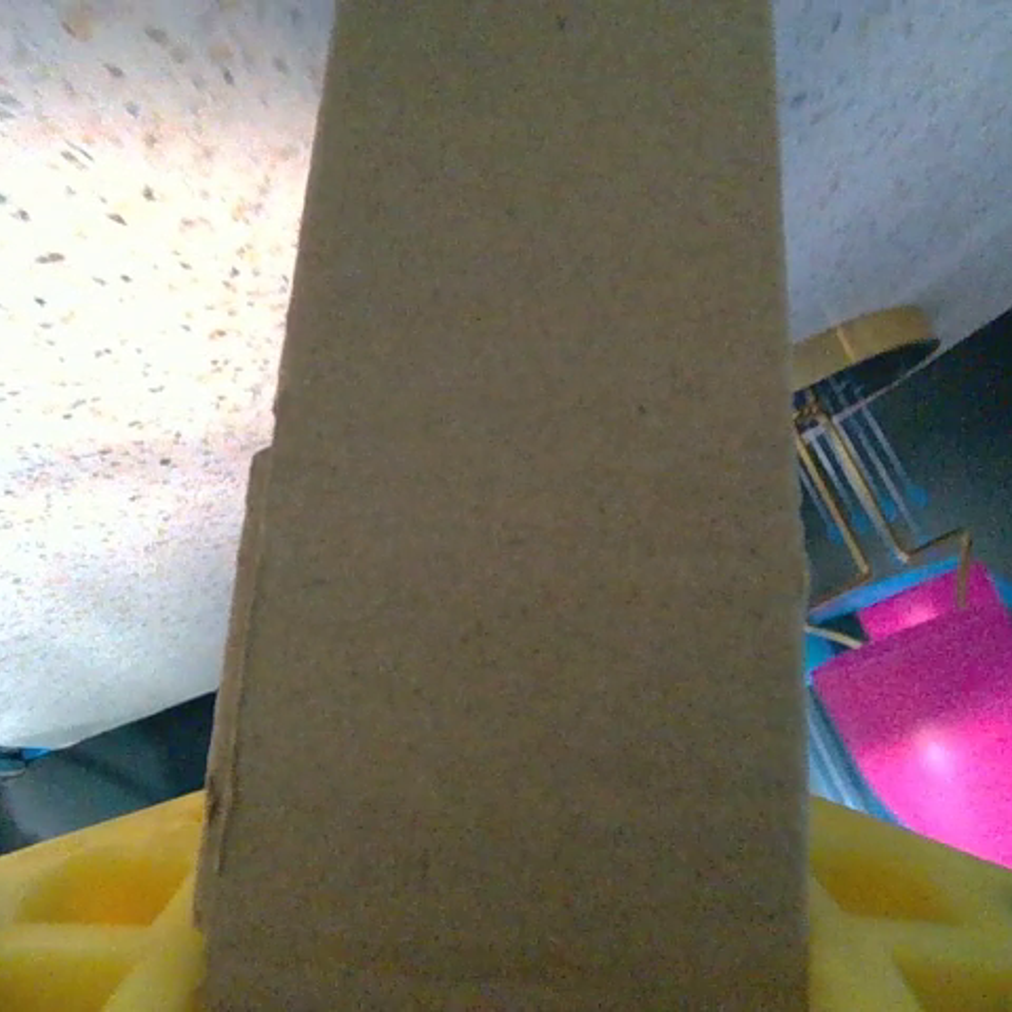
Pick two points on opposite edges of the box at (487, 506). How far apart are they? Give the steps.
Actual size ~ 4.3 cm
Opposite edges: (247, 506), (795, 506)
Size in the image = 795 - 247 = 548 px
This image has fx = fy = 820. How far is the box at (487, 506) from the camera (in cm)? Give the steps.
Depth = focal length * actual size / size in the image = 820 * 4.3 / 548 = 6.4 cm
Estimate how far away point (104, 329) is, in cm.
16.8
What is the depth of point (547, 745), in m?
0.060
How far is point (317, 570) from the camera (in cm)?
6.3
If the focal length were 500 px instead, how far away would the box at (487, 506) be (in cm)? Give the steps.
Depth = focal length * actual size / size in the image = 500 * 4.3 / 548 = 3.9 cm
